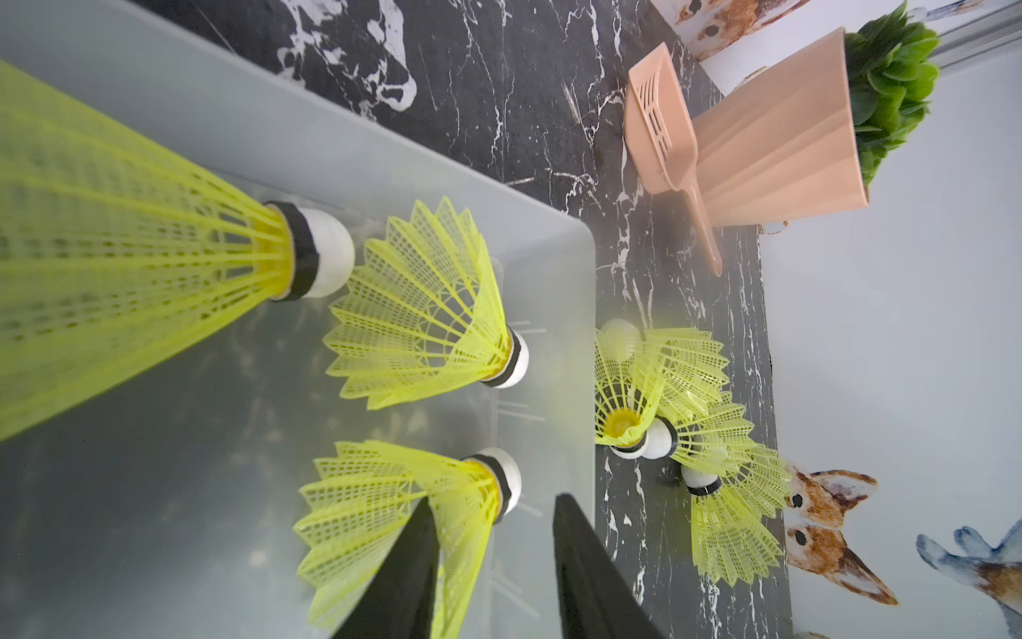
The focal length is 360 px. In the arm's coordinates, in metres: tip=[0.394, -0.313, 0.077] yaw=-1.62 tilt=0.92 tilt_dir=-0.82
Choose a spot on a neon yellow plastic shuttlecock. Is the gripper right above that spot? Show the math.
Neon yellow plastic shuttlecock: at (367, 491)
Spot straight below the gripper: (449, 491)
Gap right in the picture ≈ -0.013 m
Gap up in the picture ≈ -0.004 m
Picture right, in the arm's axes = (cos(yaw), sin(yaw)) = (cos(-1.62), sin(-1.62)) = (-0.049, -0.999)
Picture up, in the arm's axes = (-sin(yaw), cos(yaw)) = (0.999, -0.049)
Move = gap right · picture right + gap up · picture up = -0.013 · (-0.049, -0.999) + (-0.004) · (0.999, -0.049) = (-0.003, 0.013) m
New position = tip + move = (0.394, -0.313) + (-0.003, 0.013) = (0.391, -0.300) m
Distance to move = √((-0.003)² + 0.013²) = 0.013 m
Lined up (within 0.02 m)? 0.013 < 0.02, so yes
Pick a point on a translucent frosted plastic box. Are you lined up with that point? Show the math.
Translucent frosted plastic box: at (150, 513)
Spot straight below the gripper: (449, 491)
Gap right in the picture ≈ -0.069 m
Gap up in the picture ≈ 0.001 m
Picture right, in the arm's axes = (cos(yaw), sin(yaw)) = (cos(-1.62), sin(-1.62)) = (-0.049, -0.999)
Picture up, in the arm's axes = (-sin(yaw), cos(yaw)) = (0.999, -0.049)
Move = gap right · picture right + gap up · picture up = -0.069 · (-0.049, -0.999) + 0.001 · (0.999, -0.049) = (0.004, 0.069) m
New position = tip + move = (0.394, -0.313) + (0.004, 0.069) = (0.398, -0.244) m
Distance to move = √(0.004² + 0.069²) = 0.069 m
Lined up (within 0.02 m)? 0.069 ≥ 0.02, so no
